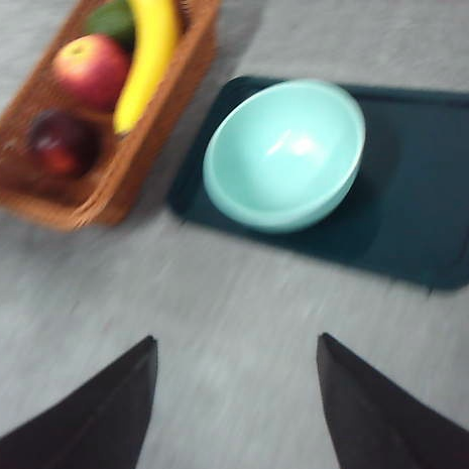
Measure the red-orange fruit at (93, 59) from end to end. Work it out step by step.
Real size ≈ 6.9 cm
Opposite edges: (76, 99), (105, 35)
Apparent size = √((105 - 76)² + (99 - 35)²) = 70 px
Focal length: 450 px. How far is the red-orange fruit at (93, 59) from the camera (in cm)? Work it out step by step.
Distance from the camera = focal length × real size / apparent size = 450 × 6.9 / 70 = 44.4 cm
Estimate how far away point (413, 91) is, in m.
0.381
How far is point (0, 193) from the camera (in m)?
0.437
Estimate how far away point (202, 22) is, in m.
0.428
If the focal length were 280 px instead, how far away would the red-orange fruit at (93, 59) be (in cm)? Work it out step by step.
Distance from the camera = focal length × real size / apparent size = 280 × 6.9 / 70 = 27.6 cm
